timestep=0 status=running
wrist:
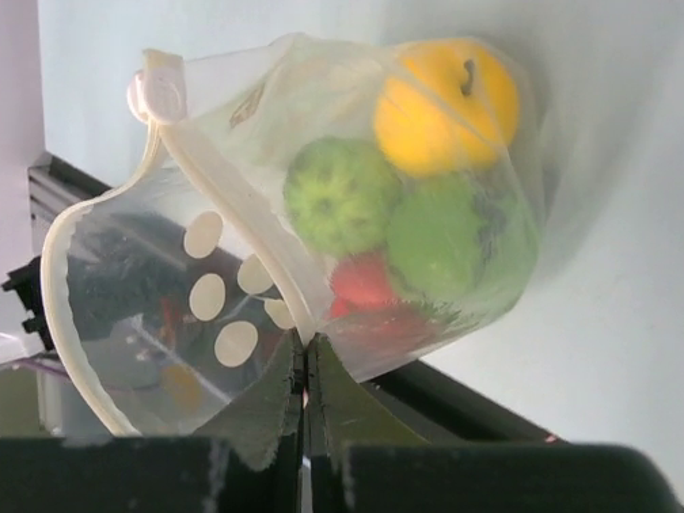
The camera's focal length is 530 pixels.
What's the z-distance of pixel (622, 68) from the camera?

28.9 centimeters.

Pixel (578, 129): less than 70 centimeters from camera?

Yes.

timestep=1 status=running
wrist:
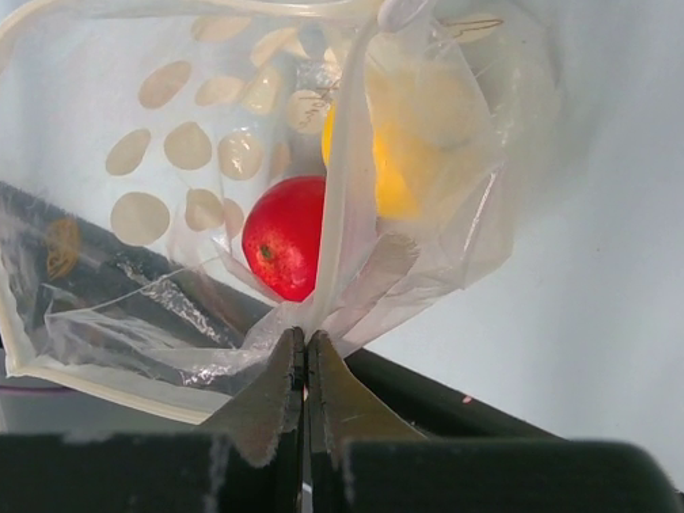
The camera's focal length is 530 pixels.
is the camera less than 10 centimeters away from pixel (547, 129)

No.

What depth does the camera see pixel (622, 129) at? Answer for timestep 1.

25.8 centimeters.

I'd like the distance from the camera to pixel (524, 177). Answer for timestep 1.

28.3 centimeters.

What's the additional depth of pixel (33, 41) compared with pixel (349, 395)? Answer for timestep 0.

58.4 centimeters.

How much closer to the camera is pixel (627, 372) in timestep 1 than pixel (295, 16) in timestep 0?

11.2 centimeters.

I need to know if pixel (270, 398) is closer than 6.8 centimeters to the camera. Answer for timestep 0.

No.

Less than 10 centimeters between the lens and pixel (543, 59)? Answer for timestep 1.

No.

